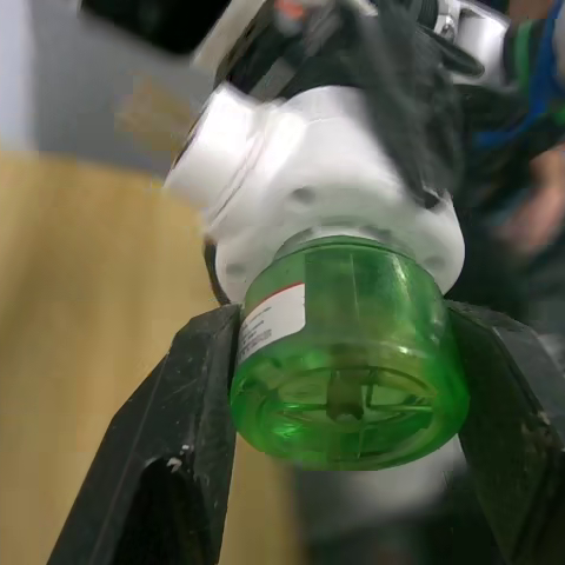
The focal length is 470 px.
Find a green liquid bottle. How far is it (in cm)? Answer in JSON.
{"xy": [347, 381], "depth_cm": 7.2}
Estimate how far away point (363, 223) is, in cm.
9.5
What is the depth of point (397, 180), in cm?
9.2
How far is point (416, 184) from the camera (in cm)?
9.1
